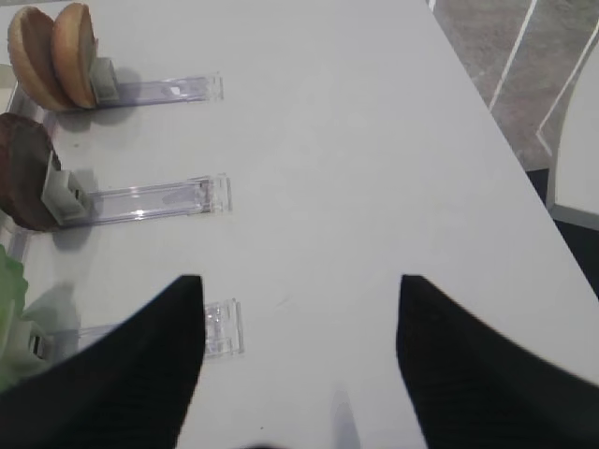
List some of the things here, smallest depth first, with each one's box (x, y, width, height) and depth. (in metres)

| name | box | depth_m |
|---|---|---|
| clear plastic strip | [49, 298, 195, 66] | 0.337 |
| tan toy bun | [7, 7, 68, 104] | 0.394 |
| tan toy bun | [51, 3, 45, 106] | 0.395 |
| clear plastic strip | [64, 175, 167, 52] | 0.406 |
| clear plastic strip | [98, 75, 125, 34] | 0.493 |

